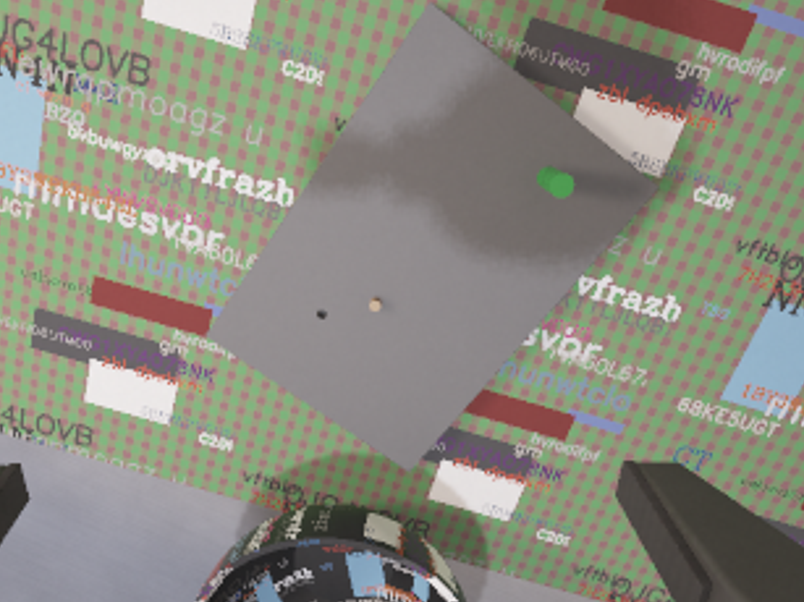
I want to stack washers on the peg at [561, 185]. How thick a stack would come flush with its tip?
about 3.1 cm
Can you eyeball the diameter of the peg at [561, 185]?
about 1.0 cm
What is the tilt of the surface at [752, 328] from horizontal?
about 0°
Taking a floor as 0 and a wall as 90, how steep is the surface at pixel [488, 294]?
about 0°
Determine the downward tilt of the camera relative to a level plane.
about 73°
